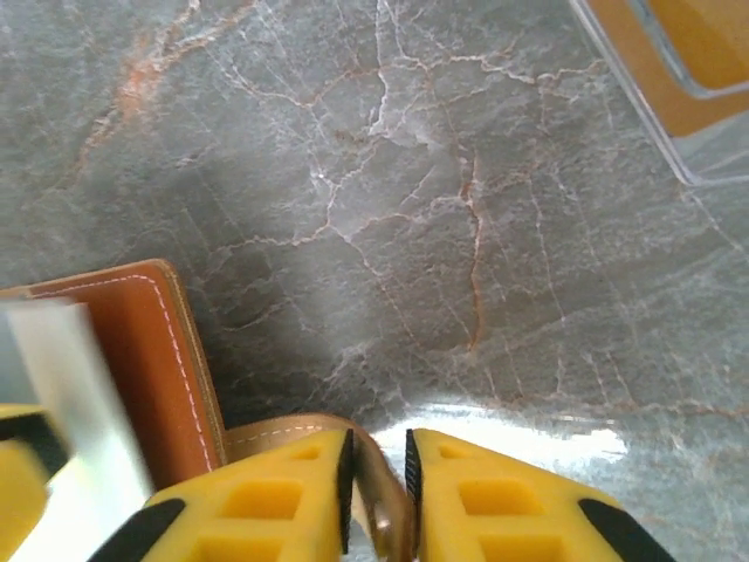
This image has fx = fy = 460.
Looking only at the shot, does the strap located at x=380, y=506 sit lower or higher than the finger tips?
The strap located at x=380, y=506 is lower in the shot.

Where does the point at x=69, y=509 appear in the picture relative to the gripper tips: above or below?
In the picture, the point at x=69, y=509 is below the gripper tips.

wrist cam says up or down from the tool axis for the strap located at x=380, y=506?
Should be down.

